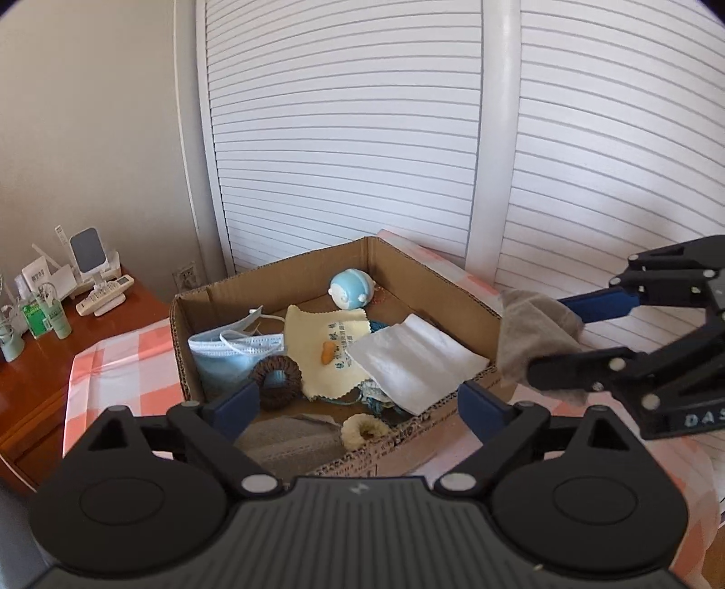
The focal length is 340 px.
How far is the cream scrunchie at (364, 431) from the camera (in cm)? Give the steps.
True span: about 3.2 cm
Opposite edges: (341, 439), (380, 420)
Span in pixels = sqrt((380 - 341)^2 + (439 - 420)^2) = 43 px
Distance from the camera = focal length * true span / span in pixels = 340 * 3.2 / 43 = 25.3 cm
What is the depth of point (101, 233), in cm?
67.6
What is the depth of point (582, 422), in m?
0.076
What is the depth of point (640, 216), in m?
0.303
